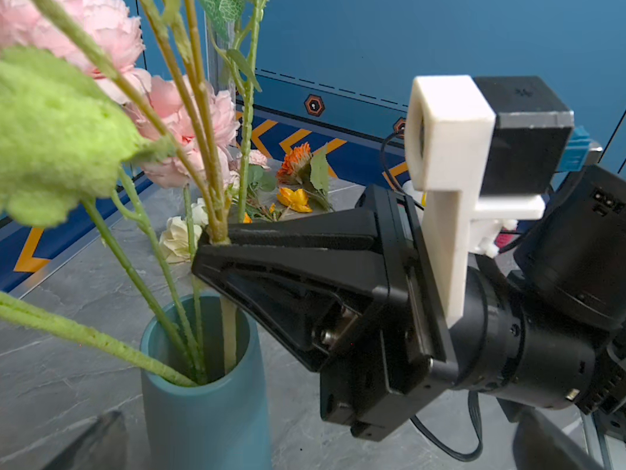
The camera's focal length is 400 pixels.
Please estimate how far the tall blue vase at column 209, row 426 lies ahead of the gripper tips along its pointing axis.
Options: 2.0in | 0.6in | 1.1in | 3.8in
3.8in
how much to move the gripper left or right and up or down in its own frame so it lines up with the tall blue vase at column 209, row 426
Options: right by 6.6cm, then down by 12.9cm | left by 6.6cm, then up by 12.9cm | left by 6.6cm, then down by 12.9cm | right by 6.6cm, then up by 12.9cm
left by 6.6cm, then down by 12.9cm
